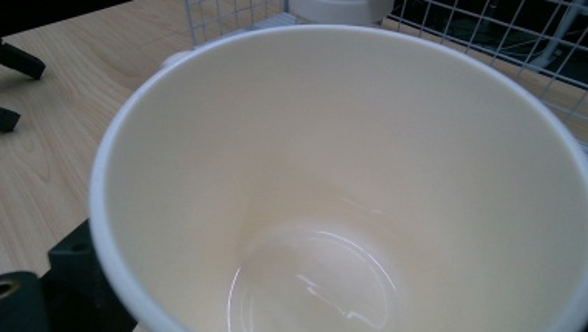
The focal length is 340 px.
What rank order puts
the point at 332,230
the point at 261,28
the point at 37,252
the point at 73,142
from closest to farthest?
the point at 332,230, the point at 37,252, the point at 73,142, the point at 261,28

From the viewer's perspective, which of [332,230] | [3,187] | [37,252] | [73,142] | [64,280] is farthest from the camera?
[73,142]

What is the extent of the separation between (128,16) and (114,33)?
0.057m

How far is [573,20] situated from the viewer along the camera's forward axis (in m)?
1.431

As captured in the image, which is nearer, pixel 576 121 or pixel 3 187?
pixel 3 187

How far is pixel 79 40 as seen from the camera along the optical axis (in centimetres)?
43.9

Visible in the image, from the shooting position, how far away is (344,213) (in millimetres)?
169

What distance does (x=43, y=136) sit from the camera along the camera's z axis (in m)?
0.309

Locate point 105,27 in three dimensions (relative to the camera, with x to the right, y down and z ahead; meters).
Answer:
(-0.269, -0.198, 0.468)

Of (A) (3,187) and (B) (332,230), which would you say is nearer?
(B) (332,230)

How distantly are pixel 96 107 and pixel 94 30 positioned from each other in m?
0.192

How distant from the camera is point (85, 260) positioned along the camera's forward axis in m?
0.060

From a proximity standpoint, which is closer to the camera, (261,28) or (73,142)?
(73,142)

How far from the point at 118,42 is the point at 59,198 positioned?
0.263 m

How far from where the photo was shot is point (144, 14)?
19.56 inches

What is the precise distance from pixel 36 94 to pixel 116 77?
0.083m

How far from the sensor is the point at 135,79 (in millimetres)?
376

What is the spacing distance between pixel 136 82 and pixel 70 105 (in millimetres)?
71

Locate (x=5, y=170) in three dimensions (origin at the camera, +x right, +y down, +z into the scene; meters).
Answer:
(-0.248, 0.004, 0.279)

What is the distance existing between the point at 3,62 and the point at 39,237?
23.9 cm

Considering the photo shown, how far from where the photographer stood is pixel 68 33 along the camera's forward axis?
1.484 ft

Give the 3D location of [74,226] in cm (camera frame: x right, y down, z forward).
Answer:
(-16.2, 4.5, 24.2)

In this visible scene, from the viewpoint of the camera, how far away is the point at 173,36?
0.450 metres
